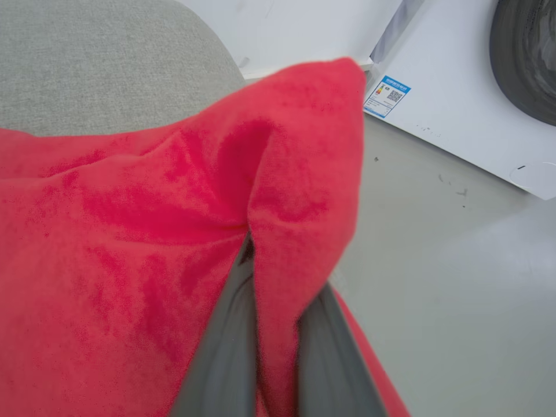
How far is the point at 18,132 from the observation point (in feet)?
0.50

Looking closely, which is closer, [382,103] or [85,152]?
[85,152]

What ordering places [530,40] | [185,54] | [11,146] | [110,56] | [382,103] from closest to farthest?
[11,146] → [110,56] → [185,54] → [530,40] → [382,103]

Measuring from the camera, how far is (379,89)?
776 millimetres

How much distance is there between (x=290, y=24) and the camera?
0.58 meters

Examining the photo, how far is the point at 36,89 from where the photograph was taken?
0.593 feet

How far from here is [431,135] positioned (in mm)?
745

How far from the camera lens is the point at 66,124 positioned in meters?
0.18

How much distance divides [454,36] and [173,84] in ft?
2.24

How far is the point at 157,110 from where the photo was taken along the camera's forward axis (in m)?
0.20

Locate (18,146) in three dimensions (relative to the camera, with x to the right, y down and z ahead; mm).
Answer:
(-143, -34, 147)

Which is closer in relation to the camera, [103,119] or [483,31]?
[103,119]

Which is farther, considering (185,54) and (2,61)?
(185,54)

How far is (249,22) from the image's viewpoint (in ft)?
1.75

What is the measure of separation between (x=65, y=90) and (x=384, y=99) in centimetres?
78.8

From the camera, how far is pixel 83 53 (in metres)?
0.21

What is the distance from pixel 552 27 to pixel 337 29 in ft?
1.31

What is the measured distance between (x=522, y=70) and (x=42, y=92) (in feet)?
2.48

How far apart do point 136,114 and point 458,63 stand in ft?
2.34

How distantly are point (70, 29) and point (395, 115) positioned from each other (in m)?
0.79

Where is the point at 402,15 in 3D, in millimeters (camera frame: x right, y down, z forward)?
(304, -471, 676)

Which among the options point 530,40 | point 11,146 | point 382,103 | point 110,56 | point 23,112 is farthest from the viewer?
point 382,103

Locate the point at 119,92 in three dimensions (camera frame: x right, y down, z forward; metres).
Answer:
(-0.116, -0.085, 0.201)
